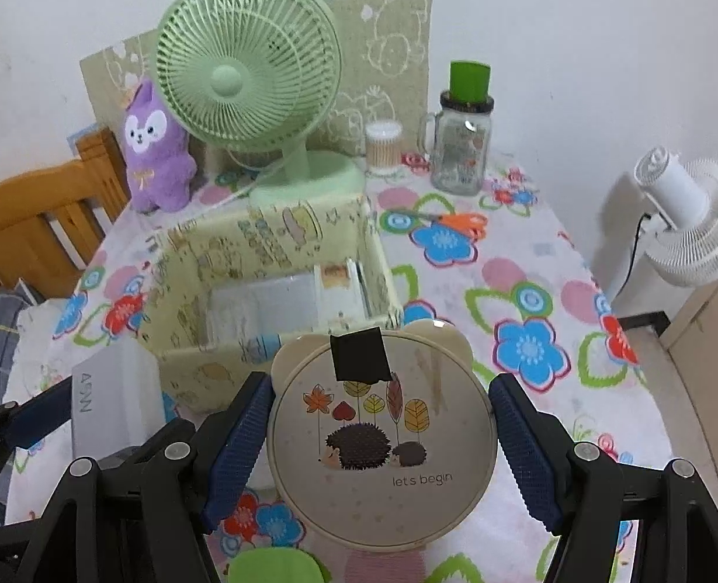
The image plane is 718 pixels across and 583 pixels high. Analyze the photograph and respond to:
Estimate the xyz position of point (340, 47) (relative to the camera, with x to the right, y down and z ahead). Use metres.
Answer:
(-0.021, -0.231, 0.285)

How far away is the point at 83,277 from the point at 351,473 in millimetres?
544

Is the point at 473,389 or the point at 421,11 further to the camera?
the point at 421,11

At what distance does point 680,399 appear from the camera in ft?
2.911

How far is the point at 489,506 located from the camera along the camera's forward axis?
0.741ft

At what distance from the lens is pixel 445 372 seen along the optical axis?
0.372ft

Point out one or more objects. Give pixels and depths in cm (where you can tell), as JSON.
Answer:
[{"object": "charger box", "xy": [100, 406], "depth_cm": 11.9}, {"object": "white floor fan", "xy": [690, 219]}]

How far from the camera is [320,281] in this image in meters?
0.352

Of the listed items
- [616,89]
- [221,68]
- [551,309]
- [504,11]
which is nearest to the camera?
[221,68]

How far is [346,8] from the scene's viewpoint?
1.324 feet

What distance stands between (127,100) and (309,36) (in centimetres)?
38.2

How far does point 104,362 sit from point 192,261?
22.1cm

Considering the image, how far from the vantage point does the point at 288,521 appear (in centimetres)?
23.1

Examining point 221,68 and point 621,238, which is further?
point 621,238

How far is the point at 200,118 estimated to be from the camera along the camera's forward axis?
1.093 ft

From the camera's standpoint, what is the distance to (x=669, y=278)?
0.512m

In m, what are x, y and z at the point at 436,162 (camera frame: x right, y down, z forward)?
(0.107, -0.180, 0.471)

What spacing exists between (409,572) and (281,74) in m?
0.429
